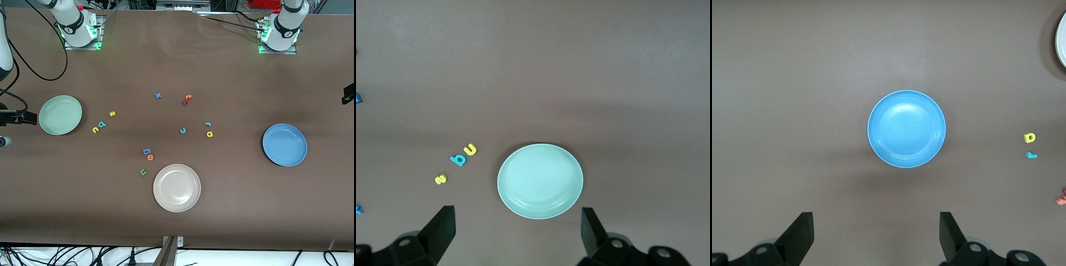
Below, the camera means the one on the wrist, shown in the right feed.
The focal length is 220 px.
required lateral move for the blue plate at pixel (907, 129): Right.
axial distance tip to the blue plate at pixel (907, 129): 401 millimetres.
